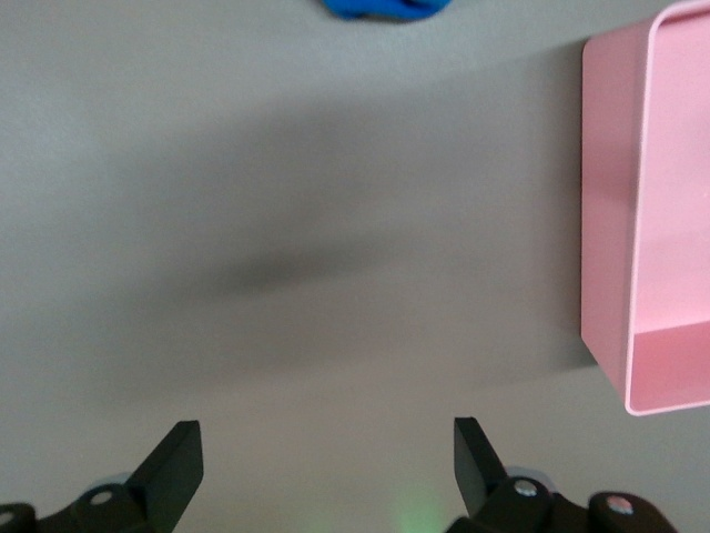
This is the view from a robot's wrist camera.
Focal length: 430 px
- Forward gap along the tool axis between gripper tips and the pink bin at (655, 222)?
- Still 10.0 in.
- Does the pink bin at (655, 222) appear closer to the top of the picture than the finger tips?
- Yes.
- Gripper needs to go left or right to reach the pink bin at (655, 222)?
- Right.
